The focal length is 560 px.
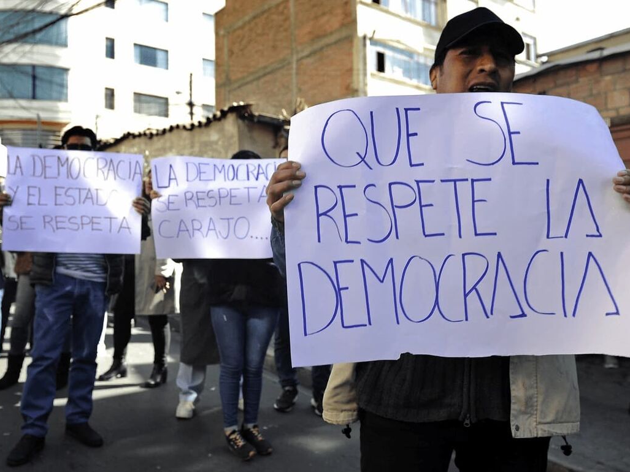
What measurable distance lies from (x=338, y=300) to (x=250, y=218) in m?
2.33

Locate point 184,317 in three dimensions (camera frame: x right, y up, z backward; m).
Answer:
(-1.02, -0.64, -4.38)

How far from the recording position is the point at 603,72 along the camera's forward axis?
8.25 meters

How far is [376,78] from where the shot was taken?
16.4 metres

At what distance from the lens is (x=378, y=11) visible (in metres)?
16.7

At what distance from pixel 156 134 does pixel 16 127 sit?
940 inches

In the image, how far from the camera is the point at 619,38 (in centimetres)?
1357

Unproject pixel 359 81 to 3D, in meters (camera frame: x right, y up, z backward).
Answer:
(1.27, 4.47, -16.17)

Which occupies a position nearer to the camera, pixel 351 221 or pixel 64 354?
pixel 351 221

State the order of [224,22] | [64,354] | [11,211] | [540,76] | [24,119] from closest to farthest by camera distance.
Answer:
[11,211] → [64,354] → [540,76] → [224,22] → [24,119]

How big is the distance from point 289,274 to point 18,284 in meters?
4.93

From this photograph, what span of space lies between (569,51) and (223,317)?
44.7 feet

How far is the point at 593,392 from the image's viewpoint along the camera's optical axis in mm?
4943

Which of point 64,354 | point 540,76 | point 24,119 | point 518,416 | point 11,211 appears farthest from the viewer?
point 24,119

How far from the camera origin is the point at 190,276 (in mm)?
4343

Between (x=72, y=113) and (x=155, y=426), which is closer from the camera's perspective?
(x=155, y=426)

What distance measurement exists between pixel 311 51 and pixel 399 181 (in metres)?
17.2

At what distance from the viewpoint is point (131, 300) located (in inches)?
212

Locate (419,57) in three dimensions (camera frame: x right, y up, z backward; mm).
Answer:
(3298, 5654, -17736)

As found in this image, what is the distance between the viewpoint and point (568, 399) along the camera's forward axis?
1.59 metres

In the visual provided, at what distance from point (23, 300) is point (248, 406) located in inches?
116

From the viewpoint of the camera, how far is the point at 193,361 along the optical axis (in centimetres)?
429

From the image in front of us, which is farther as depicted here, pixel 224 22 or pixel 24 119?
pixel 24 119
